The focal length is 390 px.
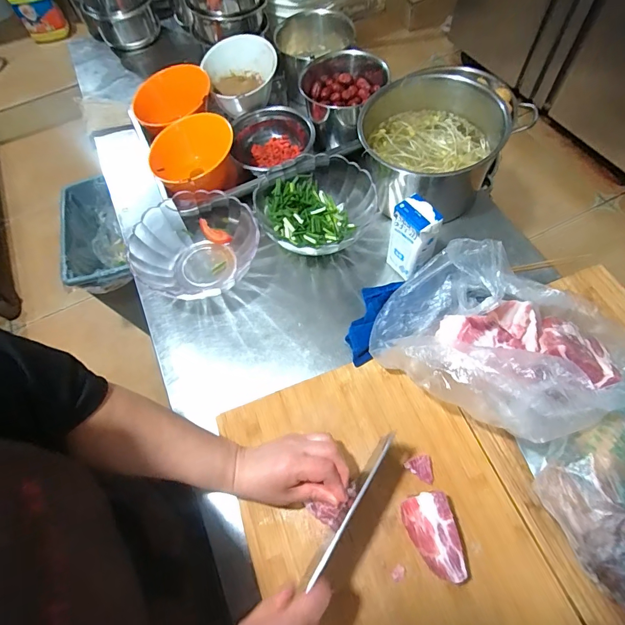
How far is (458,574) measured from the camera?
0.388 metres

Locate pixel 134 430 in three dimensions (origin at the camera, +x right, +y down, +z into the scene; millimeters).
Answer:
(-171, 114, 374)

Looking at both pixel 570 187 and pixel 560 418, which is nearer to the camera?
pixel 560 418

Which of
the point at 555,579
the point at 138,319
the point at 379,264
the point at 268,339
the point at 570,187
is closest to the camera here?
the point at 555,579

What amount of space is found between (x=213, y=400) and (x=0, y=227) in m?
2.193

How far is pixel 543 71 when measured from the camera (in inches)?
78.95

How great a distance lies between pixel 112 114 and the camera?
2.857 ft

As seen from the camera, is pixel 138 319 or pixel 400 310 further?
pixel 138 319

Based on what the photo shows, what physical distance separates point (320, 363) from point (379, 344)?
3.42 inches

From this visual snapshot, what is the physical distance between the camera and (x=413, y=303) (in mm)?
521

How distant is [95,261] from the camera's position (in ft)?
4.126

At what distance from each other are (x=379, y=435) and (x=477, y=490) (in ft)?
0.414

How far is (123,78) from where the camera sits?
0.993m

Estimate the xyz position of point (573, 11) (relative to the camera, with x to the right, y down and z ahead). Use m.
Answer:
(1.233, -1.419, 1.831)

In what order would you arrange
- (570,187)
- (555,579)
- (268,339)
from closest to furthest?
(555,579) → (268,339) → (570,187)

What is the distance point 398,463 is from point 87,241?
1.212 m

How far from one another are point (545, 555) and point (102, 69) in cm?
135.1

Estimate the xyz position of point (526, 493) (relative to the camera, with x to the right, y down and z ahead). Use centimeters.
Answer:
(24.8, 21.0, 45.0)

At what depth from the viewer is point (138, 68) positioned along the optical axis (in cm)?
129.3

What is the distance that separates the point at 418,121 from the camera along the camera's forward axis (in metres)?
0.683

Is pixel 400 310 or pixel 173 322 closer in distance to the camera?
pixel 400 310

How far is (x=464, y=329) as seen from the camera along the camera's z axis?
50.0cm

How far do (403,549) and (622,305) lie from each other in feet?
1.480
